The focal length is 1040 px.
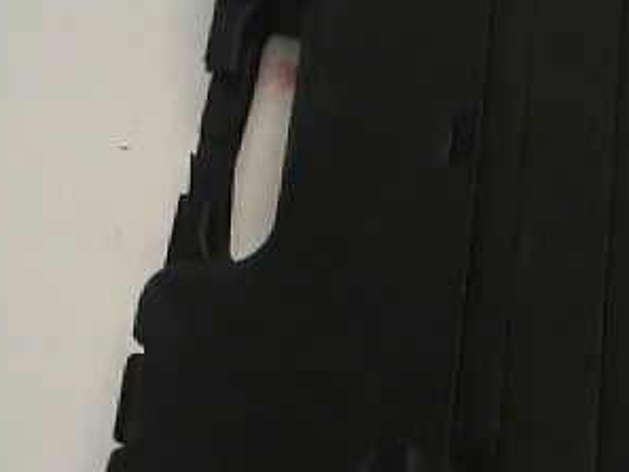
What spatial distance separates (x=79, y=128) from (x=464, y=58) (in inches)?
6.67

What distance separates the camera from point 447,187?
29.6 cm

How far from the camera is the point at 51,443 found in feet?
1.223

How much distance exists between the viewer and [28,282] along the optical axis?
39.7cm

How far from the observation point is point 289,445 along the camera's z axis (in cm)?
28.5

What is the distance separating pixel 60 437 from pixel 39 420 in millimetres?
11

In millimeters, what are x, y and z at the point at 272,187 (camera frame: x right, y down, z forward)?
(-15, -17, 378)

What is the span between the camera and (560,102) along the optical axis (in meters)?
0.294

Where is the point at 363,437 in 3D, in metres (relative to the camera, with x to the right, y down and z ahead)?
(0.013, 0.054, 0.279)

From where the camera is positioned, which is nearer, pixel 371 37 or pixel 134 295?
pixel 371 37

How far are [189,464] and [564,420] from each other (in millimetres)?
104

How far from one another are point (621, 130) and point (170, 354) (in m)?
0.143

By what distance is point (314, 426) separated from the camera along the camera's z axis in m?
0.284

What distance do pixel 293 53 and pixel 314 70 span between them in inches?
2.44

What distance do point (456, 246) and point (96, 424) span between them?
154 mm

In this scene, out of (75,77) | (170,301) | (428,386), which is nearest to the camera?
(428,386)

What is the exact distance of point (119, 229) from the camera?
393 mm

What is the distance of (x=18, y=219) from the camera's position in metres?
0.408

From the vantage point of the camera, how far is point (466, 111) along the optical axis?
302mm

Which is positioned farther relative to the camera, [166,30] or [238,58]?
[166,30]

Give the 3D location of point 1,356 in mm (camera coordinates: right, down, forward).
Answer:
(-113, 44, 390)

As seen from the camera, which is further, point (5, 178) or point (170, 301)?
point (5, 178)

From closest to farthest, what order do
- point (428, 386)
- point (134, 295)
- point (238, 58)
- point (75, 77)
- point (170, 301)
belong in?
point (428, 386), point (170, 301), point (238, 58), point (134, 295), point (75, 77)
